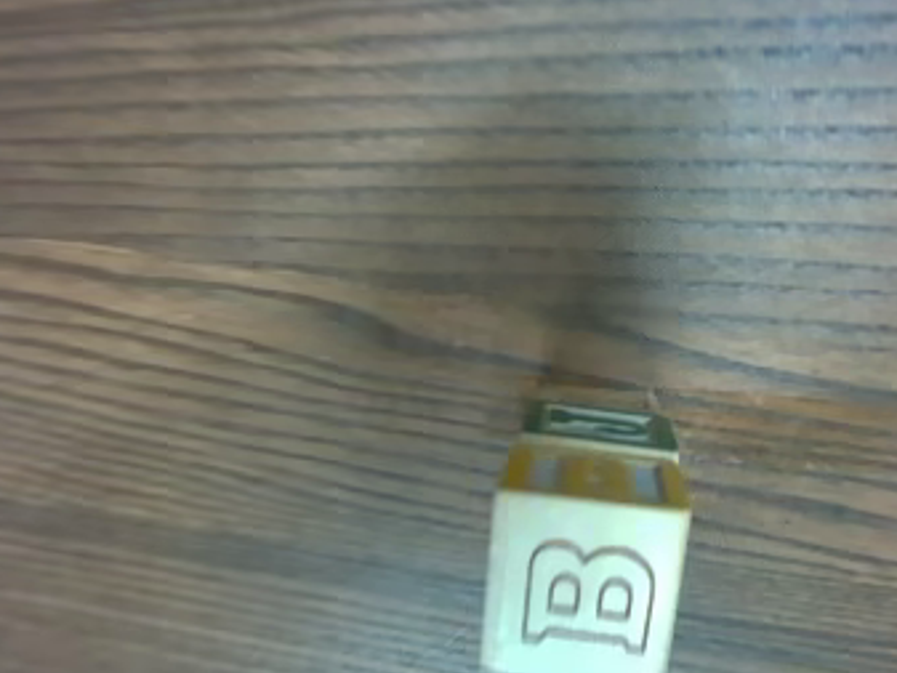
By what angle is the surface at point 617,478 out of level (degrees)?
Around 88 degrees
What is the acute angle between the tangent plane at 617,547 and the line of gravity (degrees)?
Around 86 degrees
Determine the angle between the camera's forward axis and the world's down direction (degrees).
Around 12 degrees
